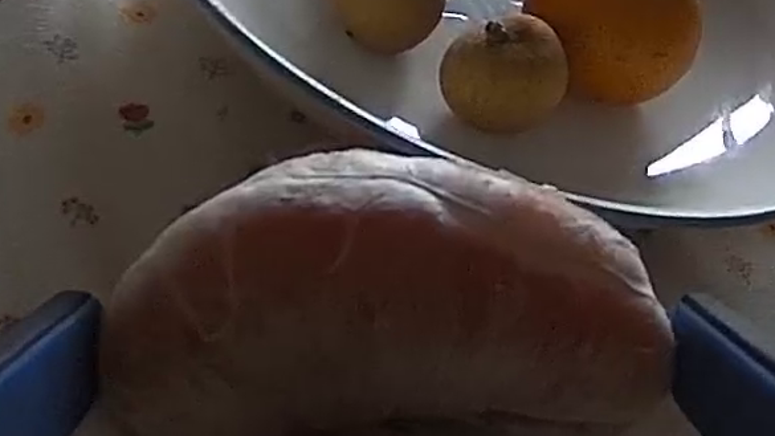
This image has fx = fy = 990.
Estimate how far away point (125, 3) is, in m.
0.218
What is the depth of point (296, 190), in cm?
14.6
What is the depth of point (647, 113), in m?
0.241
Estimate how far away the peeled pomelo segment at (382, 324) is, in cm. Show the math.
True span ≈ 4.3 cm
Edges: (366, 150), (392, 421)
Apparent span = √((392 - 366)² + (421 - 150)²) = 272 px
Distance = focal length × true span / apparent span = 990 × 4.3 / 272 = 15.7 cm
